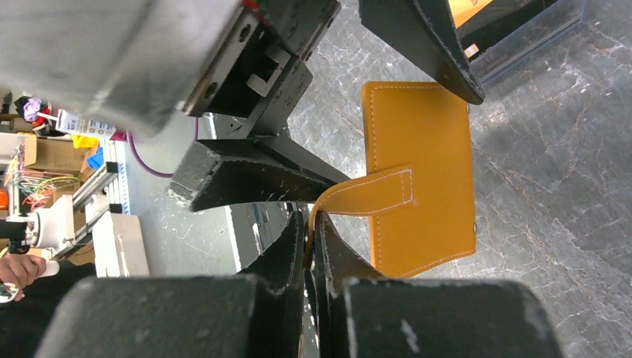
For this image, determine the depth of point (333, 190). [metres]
about 0.142 metres
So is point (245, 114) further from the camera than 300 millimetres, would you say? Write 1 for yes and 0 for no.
0
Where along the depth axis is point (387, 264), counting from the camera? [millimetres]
about 167 millimetres
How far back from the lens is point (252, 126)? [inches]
about 5.7 inches
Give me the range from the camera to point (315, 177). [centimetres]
about 14.6 centimetres
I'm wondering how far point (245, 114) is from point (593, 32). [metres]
about 0.288 metres
